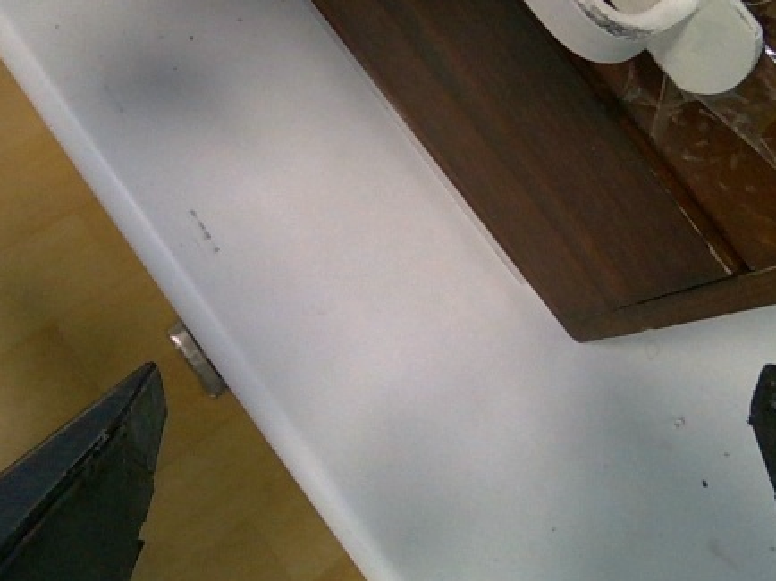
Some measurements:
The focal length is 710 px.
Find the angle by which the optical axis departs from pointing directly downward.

19°

